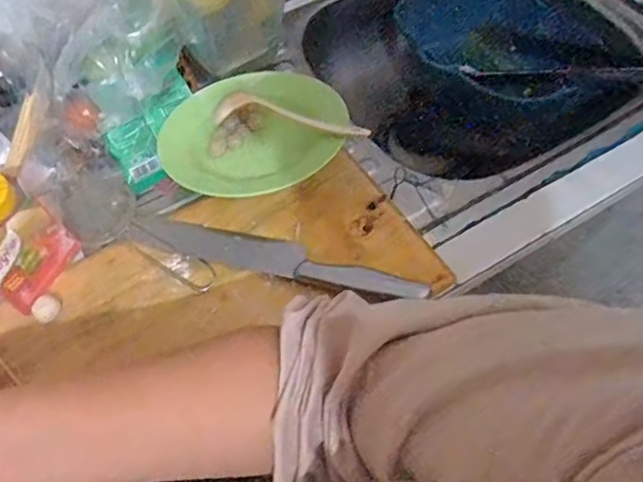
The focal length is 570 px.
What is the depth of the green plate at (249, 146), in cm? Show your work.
Opposite edges: (168, 176), (337, 92)
True size parallel to the image plane ≈ 19.5 cm
Size in pixels = √((337 − 168)² + (176 − 92)²) = 189 px
Distance = focal length × true size / size in pixels = 570 × 19.5 / 189 = 58.8 cm
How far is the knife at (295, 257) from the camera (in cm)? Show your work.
Opposite edges: (127, 228), (430, 288)
True size parallel to the image plane ≈ 28.0 cm
Size in pixels = √((430 − 127)² + (288 − 228)²) = 309 px
Distance = focal length × true size / size in pixels = 570 × 28.0 / 309 = 51.7 cm
